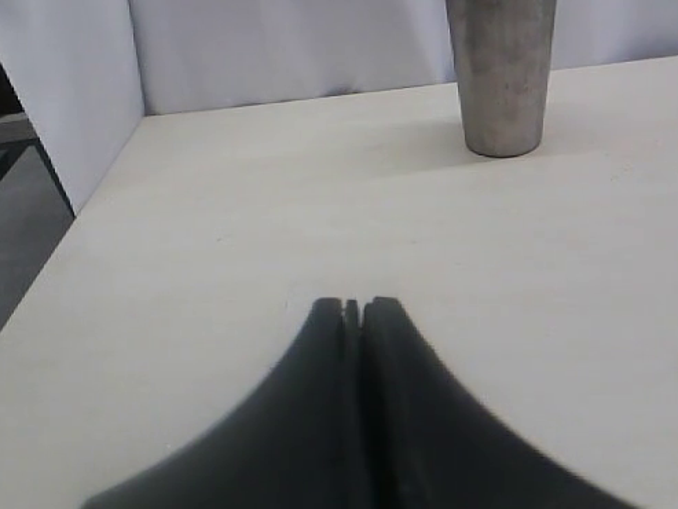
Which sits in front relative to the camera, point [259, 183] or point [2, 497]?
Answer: Point [2, 497], I think.
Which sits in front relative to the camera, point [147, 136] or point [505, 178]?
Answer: Point [505, 178], I think.
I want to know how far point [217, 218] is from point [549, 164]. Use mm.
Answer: About 263 millimetres.
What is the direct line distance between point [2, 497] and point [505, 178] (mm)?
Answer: Around 378 millimetres, point to point.
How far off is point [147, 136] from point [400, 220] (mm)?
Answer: About 319 millimetres apart.
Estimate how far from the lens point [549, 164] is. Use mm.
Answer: Approximately 520 millimetres.
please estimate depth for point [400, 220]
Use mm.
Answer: Somewhere near 490 millimetres.
